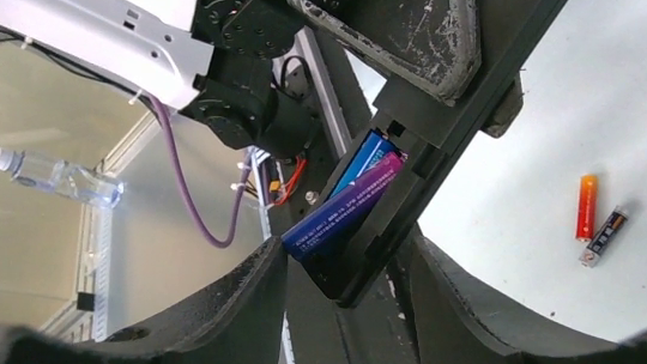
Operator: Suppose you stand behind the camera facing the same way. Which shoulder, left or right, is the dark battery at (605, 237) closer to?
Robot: Right.
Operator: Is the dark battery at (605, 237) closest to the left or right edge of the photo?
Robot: Right.
